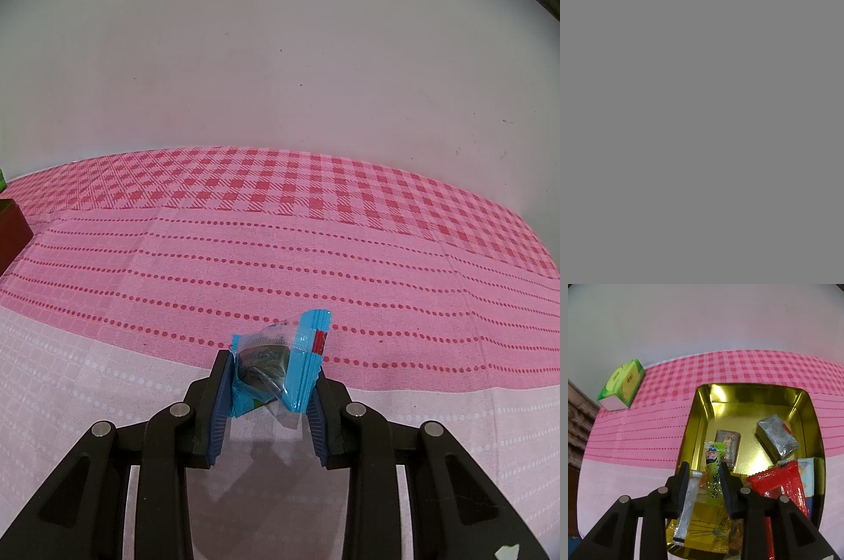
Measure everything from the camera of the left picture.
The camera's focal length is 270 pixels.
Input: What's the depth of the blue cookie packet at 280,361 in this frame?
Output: The blue cookie packet at 280,361 is at a depth of 9.9 cm.
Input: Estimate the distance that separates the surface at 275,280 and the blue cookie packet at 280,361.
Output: Measured in 3D, the distance from the surface at 275,280 to the blue cookie packet at 280,361 is 7.1 cm.
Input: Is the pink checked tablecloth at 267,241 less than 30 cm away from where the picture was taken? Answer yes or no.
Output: Yes.
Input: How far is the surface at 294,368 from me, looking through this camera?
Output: From the viewpoint of this photo, the surface at 294,368 is 9.7 cm away.
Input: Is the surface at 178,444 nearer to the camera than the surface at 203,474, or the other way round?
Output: Of the surface at 203,474 and the surface at 178,444, nearest the camera position is the surface at 178,444.
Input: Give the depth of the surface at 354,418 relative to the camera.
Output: The surface at 354,418 is at a depth of 7.2 cm.
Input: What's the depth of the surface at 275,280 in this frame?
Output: Along the camera's viewing axis, the surface at 275,280 is 16.2 cm out.
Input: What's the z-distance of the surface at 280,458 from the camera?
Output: The scene depth at the surface at 280,458 is 9.5 cm.
